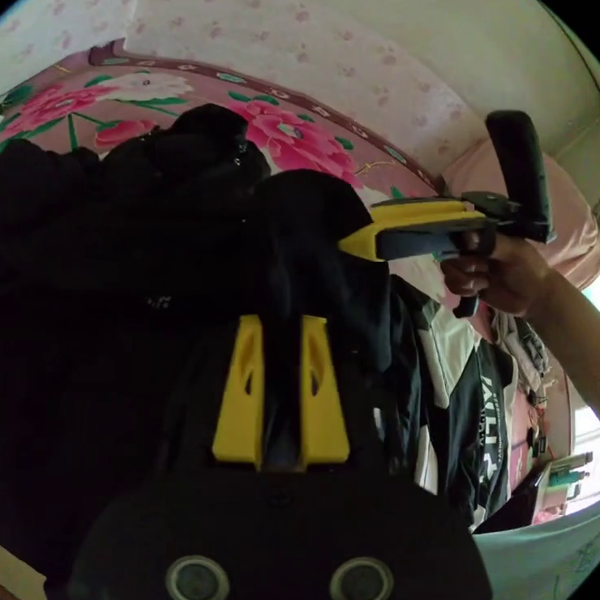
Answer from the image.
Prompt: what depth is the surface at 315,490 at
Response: About 4.4 cm.

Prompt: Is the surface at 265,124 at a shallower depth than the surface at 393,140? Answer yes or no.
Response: Yes.

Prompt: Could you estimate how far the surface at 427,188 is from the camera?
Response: About 111.3 cm.

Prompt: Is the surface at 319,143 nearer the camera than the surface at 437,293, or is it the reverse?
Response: The surface at 437,293.

